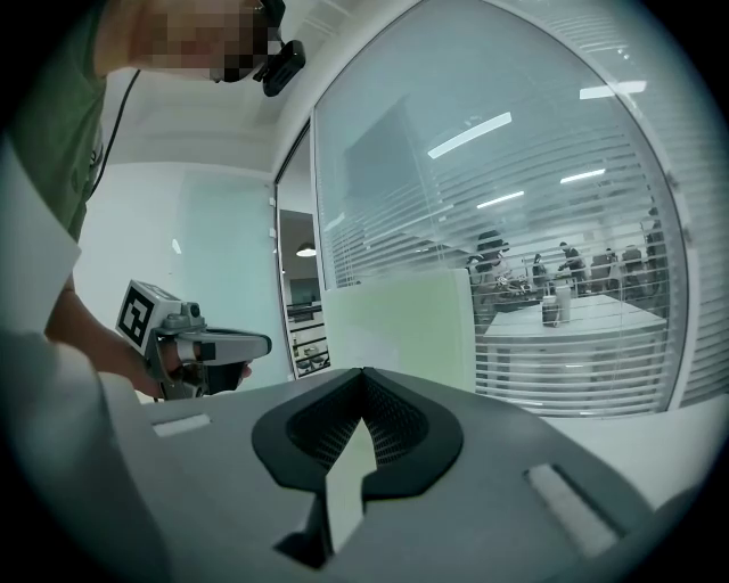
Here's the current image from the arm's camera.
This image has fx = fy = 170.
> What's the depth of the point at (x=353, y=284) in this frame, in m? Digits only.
0.659
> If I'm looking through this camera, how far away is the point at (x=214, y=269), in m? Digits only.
1.127
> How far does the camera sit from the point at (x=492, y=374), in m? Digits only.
0.315
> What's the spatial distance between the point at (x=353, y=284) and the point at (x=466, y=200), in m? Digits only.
0.464
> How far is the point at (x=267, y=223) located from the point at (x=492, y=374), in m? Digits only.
1.855
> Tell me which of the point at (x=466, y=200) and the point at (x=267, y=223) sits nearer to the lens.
point at (x=466, y=200)
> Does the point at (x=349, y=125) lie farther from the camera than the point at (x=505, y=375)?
Yes.
